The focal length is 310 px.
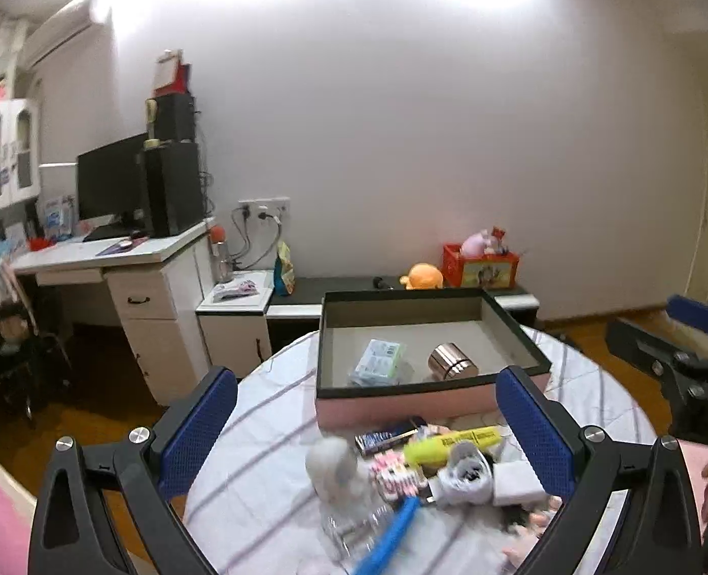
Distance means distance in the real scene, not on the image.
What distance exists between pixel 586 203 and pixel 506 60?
0.942m

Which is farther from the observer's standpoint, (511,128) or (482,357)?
(511,128)

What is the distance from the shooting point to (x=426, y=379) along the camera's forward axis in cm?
39.2

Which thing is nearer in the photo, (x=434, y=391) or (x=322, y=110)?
(x=434, y=391)

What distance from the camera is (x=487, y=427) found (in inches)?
11.03

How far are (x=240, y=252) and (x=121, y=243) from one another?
594mm

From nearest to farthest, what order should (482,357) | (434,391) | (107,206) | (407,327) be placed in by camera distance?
(434,391)
(482,357)
(407,327)
(107,206)

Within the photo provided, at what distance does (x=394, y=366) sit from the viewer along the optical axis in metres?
0.375

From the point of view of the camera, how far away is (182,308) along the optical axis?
104.2cm

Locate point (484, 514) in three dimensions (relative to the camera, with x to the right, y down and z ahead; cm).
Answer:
(11.6, 20.8, 20.9)

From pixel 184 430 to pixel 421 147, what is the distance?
144.7 centimetres

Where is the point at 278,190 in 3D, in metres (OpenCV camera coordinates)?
(-0.349, -0.439, 1.354)

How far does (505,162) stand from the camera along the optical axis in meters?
1.333

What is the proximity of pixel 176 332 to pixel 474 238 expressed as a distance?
1307 millimetres

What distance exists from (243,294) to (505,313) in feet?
3.446

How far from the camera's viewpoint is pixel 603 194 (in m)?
1.398

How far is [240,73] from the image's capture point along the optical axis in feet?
3.649

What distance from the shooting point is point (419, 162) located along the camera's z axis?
4.362 ft

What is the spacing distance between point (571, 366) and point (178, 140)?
1401 mm

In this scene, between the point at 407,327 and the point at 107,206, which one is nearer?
the point at 407,327

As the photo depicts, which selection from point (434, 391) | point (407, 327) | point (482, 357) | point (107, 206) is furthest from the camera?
point (107, 206)

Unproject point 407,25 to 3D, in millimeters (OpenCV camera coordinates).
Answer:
(237, -1208, 1051)

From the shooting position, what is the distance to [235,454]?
0.917 ft
